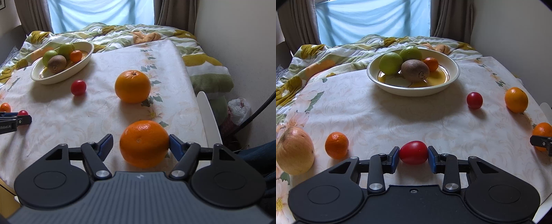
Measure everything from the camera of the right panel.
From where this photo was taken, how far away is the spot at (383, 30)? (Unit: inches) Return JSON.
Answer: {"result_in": 45.0}
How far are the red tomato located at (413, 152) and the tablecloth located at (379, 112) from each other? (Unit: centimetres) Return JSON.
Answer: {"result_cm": 10.6}
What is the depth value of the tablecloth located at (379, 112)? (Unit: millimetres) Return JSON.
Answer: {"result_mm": 208}
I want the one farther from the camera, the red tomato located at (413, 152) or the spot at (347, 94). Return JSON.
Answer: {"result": "spot at (347, 94)"}
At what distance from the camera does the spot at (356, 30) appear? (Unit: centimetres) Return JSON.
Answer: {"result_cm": 107.4}
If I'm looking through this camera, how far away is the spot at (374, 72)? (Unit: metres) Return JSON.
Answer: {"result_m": 0.255}
